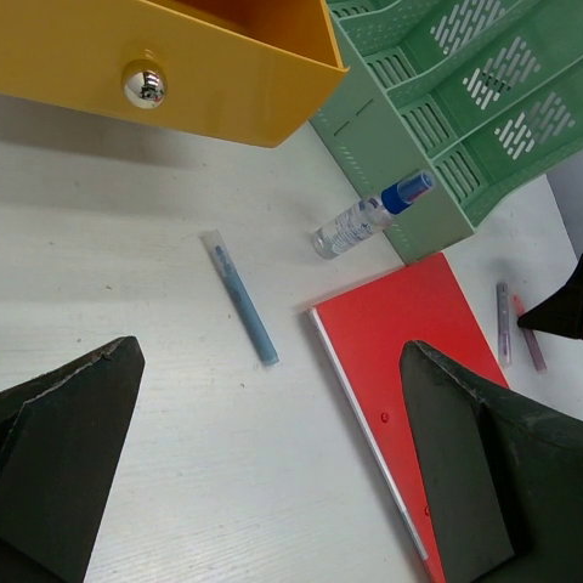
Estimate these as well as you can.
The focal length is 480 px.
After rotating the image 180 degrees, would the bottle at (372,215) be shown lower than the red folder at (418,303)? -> Yes.
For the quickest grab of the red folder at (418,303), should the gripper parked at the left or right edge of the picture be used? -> Right.
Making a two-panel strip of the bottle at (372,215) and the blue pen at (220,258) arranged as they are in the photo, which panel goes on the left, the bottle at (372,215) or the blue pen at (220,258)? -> The blue pen.
